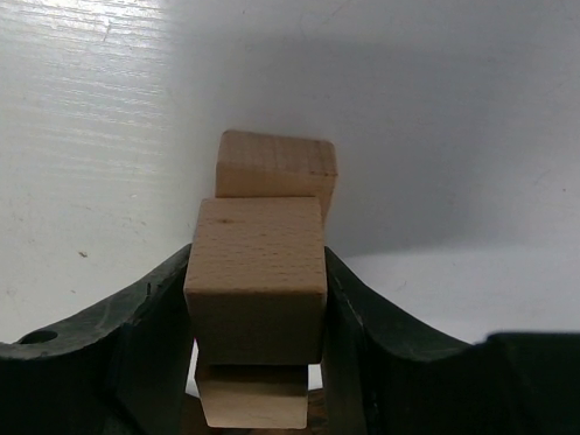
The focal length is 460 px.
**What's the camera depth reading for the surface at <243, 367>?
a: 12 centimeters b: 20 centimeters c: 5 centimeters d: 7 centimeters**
a: 12 centimeters

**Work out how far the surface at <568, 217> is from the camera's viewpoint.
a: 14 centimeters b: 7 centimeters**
a: 14 centimeters

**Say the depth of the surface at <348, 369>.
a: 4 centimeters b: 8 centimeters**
b: 8 centimeters

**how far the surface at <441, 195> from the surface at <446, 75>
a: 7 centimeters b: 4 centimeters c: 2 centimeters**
b: 4 centimeters

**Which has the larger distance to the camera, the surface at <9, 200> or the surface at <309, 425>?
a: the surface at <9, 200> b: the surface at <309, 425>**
b: the surface at <309, 425>

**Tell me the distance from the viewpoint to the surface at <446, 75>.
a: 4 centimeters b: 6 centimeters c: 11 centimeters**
c: 11 centimeters

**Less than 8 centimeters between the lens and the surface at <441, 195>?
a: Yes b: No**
b: No

